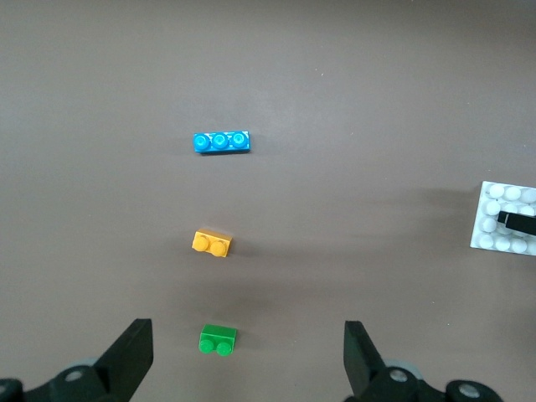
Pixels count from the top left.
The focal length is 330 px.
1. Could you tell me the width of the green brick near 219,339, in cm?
About 6.5 cm.
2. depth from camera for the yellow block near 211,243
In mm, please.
About 566 mm.
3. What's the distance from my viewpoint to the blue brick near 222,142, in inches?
About 21.4 in.
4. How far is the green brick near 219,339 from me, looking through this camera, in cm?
About 58.7 cm.
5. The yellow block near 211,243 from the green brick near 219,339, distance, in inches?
About 7.0 in.
